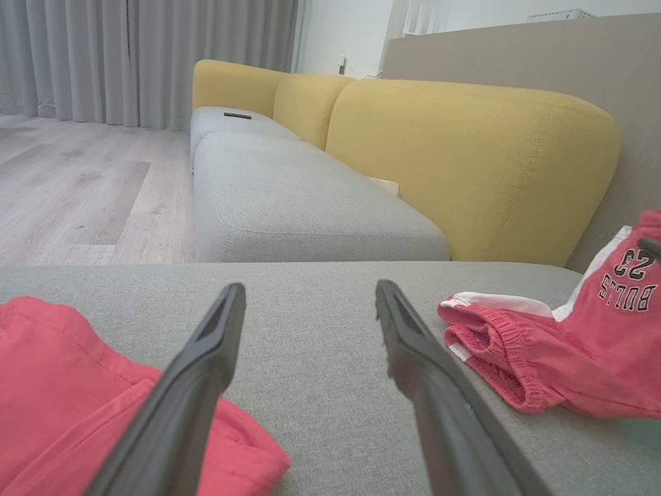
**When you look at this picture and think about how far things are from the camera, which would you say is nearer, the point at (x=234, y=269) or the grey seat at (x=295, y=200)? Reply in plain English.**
The point at (x=234, y=269) is closest.

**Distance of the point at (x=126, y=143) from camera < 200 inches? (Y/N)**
Y.

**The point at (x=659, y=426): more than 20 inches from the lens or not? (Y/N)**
N.

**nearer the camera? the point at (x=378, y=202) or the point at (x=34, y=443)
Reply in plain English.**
The point at (x=34, y=443) sits closer.

